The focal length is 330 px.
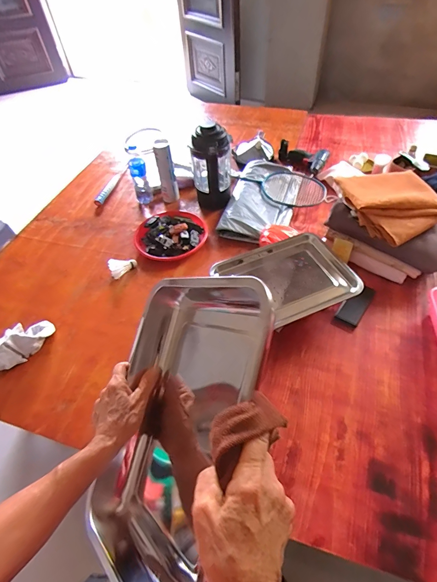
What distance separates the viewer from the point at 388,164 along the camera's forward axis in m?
1.288

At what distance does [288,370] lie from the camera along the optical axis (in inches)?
32.64

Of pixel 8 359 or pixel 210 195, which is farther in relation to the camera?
pixel 210 195

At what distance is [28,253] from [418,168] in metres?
1.459

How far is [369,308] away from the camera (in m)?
0.931

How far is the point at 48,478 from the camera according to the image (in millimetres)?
370

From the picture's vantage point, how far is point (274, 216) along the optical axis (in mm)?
1207

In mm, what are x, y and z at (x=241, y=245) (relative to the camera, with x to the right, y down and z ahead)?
(81, -160, 1158)

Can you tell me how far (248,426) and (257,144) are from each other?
1425mm

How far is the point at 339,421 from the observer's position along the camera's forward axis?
750mm

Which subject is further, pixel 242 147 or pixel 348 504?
pixel 242 147

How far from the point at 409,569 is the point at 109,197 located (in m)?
1.409

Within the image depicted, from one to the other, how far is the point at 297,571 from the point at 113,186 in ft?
5.237

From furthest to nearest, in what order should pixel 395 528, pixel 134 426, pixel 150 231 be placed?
pixel 150 231 > pixel 395 528 > pixel 134 426

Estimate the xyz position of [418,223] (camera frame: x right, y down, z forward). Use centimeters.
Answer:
(54.4, -18.3, 89.8)

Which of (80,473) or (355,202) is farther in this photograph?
(355,202)

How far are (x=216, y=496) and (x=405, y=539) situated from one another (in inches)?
22.74

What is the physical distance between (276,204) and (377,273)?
17.95 inches

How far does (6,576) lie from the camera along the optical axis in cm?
31.7

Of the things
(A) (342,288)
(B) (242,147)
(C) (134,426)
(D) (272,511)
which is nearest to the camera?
(D) (272,511)

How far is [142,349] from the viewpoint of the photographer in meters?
0.540

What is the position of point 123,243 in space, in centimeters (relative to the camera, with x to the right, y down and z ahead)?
(-33.9, -16.8, 117.6)

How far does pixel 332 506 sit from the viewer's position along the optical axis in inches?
25.72
